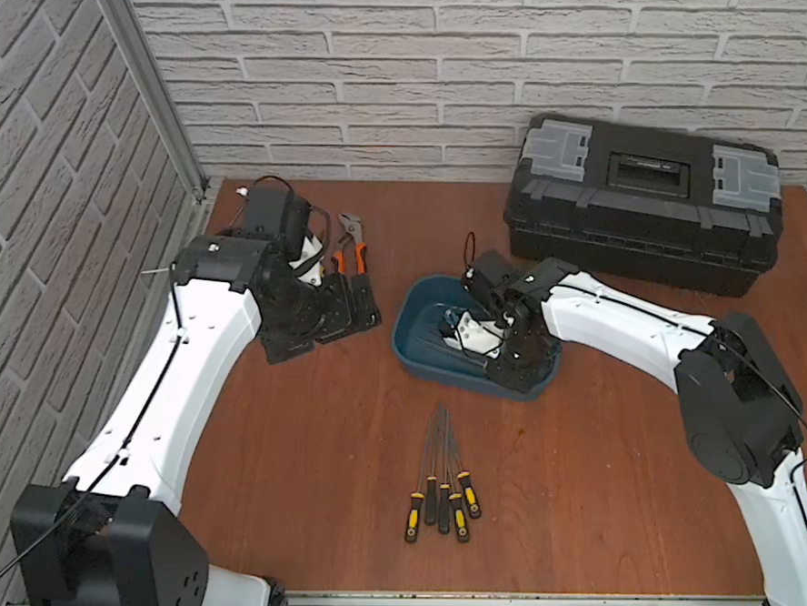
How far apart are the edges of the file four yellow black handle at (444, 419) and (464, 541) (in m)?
0.162
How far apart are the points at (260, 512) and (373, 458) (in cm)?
15.9
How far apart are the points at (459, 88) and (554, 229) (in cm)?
30.1
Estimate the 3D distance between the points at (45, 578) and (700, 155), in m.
0.948
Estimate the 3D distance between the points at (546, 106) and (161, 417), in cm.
84.7
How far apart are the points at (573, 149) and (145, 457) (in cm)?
76.6
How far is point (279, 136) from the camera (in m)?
1.189
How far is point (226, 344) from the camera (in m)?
0.518
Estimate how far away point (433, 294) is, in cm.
101.3
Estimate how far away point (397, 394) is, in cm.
96.1
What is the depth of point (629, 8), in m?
1.000
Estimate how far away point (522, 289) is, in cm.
71.7
